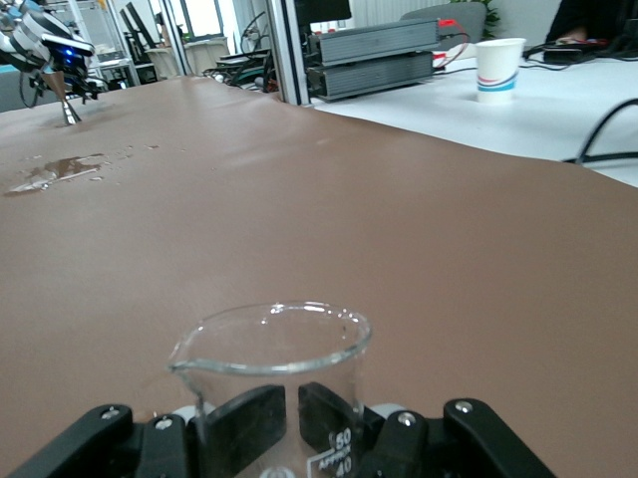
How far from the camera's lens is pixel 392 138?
0.474m

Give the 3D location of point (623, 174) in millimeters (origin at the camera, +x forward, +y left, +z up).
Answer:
(326, -258, 56)

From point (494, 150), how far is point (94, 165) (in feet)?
1.782

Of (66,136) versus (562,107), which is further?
(66,136)

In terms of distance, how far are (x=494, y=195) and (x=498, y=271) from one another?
104mm

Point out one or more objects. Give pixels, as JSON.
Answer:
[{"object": "glass cup", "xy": [274, 344]}]

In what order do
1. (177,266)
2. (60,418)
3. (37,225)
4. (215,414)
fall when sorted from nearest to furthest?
(215,414) < (60,418) < (177,266) < (37,225)

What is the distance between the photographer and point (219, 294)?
245 millimetres

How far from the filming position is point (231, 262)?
10.88 inches

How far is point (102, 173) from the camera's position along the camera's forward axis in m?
0.521

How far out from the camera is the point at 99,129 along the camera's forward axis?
81.2 cm

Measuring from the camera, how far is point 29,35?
33.81 inches

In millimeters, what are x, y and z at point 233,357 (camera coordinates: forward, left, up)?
(171, 39, -52)

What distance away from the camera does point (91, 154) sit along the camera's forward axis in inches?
24.50

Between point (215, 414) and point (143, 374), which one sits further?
point (143, 374)

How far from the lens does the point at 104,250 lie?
0.321m

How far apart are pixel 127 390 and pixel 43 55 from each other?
1.015 metres

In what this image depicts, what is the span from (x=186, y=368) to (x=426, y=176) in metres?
0.305
